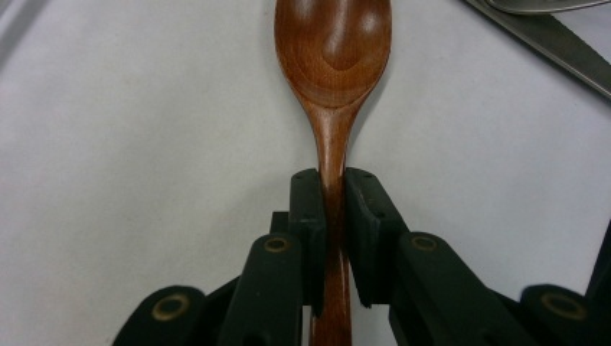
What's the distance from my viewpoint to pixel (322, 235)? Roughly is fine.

Roughly 7 cm from the viewpoint.

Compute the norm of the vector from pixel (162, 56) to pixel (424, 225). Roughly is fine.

Approximately 12 cm.

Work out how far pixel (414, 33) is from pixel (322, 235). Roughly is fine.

10 cm or so.

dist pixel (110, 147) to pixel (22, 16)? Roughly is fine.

That's roughly 6 cm.

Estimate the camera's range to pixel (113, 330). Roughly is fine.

It's about 11 cm away.

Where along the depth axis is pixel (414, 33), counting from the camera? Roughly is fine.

13 cm.

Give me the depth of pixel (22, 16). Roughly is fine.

Looks like 12 cm.

